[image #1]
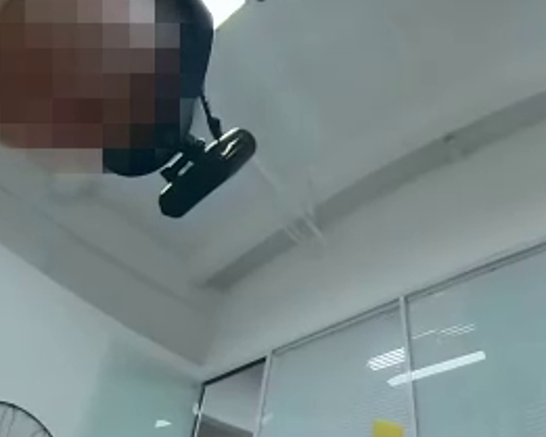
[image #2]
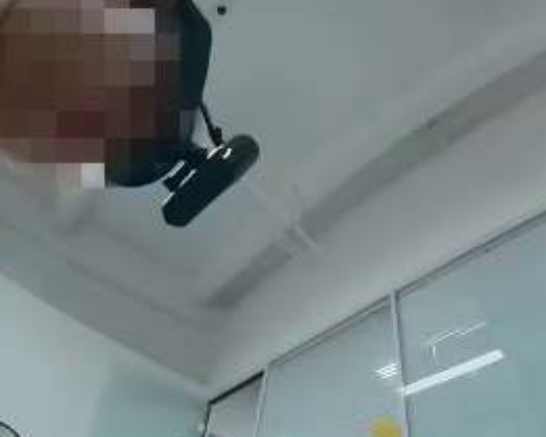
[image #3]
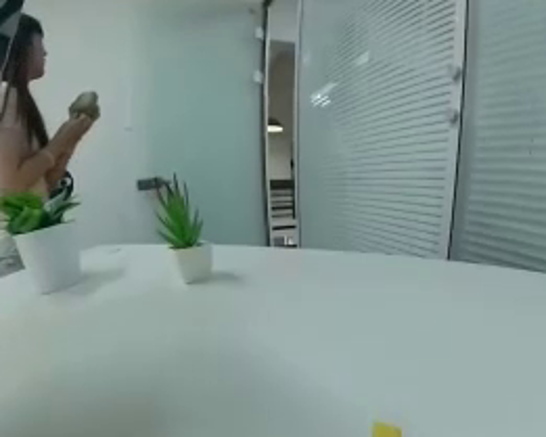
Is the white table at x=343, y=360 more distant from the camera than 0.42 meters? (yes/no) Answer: no
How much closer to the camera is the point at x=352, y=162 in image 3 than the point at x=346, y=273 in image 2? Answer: 0.94 meters
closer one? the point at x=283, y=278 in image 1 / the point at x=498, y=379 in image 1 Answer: the point at x=498, y=379 in image 1
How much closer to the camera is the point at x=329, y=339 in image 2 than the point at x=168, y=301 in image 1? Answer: 1.28 meters
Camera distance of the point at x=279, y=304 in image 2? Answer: approximately 2.56 meters
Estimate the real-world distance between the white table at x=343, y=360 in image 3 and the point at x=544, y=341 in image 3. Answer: approximately 0.17 meters
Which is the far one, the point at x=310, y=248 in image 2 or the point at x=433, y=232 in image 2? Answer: the point at x=310, y=248 in image 2
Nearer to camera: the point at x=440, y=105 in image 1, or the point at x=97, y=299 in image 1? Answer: the point at x=440, y=105 in image 1
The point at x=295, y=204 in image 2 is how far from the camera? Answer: approximately 2.58 meters
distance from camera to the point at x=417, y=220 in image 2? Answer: approximately 1.84 meters
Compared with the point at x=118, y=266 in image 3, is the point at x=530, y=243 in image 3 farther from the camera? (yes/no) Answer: no
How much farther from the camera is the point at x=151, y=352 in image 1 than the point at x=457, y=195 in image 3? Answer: 1.91 meters
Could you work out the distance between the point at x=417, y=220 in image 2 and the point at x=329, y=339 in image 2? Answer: approximately 0.91 meters
